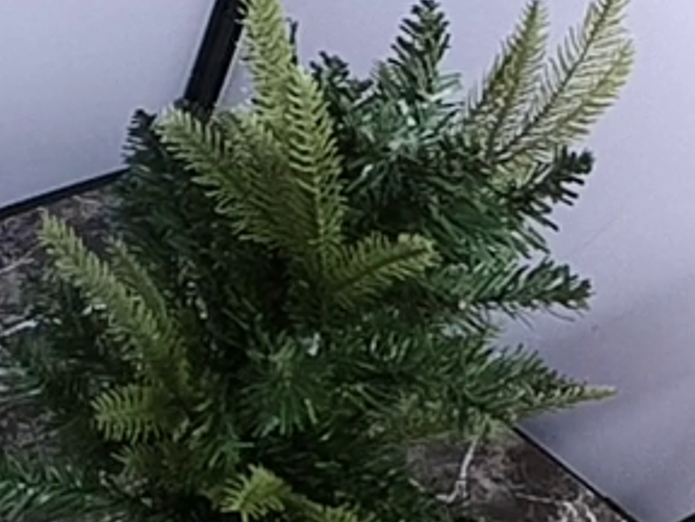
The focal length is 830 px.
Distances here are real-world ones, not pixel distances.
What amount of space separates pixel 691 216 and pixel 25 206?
66.0cm

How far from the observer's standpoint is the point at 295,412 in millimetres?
273

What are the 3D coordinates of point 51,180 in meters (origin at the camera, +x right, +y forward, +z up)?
(-0.316, 0.853, 0.092)

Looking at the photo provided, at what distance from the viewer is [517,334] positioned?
0.869 metres

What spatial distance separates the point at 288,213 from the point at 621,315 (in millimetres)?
595

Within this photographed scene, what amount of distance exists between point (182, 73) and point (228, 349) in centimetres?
68.9

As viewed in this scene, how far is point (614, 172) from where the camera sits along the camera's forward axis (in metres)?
0.767

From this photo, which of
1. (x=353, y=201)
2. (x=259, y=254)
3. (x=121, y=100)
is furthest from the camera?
(x=121, y=100)

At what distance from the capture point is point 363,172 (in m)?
0.273

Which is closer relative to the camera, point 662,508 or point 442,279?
point 442,279

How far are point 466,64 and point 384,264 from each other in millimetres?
599

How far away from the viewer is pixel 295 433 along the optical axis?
31.9 cm

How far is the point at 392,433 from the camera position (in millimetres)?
332

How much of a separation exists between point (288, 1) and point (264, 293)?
25.48 inches

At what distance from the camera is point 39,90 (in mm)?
760

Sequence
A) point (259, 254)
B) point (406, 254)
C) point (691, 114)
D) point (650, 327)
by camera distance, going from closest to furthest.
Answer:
point (406, 254) < point (259, 254) < point (691, 114) < point (650, 327)

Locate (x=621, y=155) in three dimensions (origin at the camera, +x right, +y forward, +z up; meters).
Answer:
(0.260, 0.759, 0.103)

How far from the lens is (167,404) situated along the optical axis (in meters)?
0.317

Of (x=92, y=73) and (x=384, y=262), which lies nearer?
(x=384, y=262)

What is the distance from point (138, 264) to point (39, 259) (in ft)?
1.432

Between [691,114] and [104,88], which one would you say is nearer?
[691,114]

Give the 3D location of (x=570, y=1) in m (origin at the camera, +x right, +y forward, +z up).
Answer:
(0.213, 0.743, 0.246)

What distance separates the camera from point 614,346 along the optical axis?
81.2 centimetres
